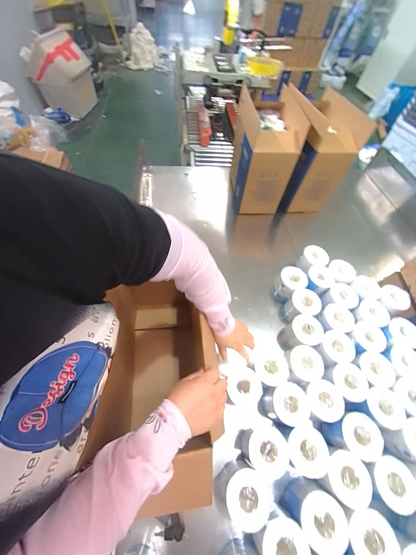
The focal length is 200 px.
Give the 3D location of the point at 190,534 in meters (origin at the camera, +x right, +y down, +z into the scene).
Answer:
(-0.045, 0.645, 0.514)

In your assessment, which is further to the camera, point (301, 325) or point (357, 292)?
point (357, 292)

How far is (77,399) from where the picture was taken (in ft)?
0.71

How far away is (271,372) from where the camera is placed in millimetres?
610

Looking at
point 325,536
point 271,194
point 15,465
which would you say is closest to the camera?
point 15,465

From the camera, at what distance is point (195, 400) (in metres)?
0.33

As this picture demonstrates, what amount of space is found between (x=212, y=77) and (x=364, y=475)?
2385 mm

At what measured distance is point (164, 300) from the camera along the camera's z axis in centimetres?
80.4

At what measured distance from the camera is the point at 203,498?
1.091 ft

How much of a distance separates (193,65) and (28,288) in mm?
2235

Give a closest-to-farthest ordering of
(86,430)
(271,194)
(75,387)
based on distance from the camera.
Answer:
(75,387)
(86,430)
(271,194)

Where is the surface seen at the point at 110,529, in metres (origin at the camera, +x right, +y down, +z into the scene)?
(-0.114, 0.294, 0.238)

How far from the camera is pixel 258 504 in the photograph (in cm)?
45.7

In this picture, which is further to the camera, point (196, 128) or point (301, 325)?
point (196, 128)

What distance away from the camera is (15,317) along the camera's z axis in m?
0.14

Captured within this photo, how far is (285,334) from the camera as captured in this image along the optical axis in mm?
770

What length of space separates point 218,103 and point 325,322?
2413mm

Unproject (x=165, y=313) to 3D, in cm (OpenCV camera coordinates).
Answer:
(-16.0, 13.6, 77.4)

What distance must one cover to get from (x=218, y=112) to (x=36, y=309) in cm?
273.9

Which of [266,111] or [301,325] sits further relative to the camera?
[266,111]

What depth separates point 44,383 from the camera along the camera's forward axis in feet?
0.60

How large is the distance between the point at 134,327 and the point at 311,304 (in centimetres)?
64.0

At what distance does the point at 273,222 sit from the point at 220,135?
4.755 ft
